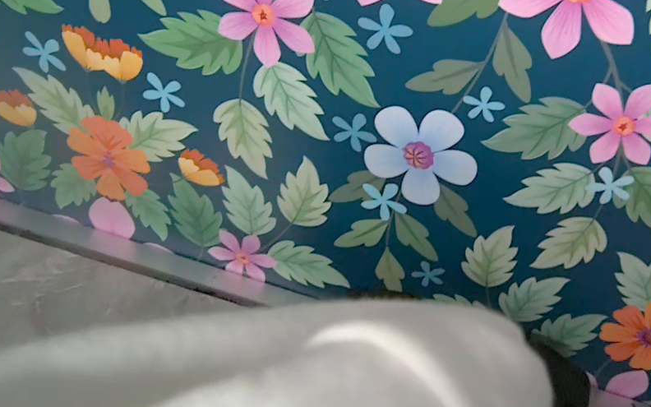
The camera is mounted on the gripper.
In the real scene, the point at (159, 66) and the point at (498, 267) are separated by 31 cm, point to point.
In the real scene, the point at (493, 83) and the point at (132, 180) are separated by 33 cm, point to point.
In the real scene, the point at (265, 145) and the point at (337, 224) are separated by 9 cm, point to point.
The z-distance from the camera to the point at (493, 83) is 36 cm.
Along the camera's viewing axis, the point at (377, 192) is 46 cm out.
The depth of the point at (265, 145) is 47 cm.
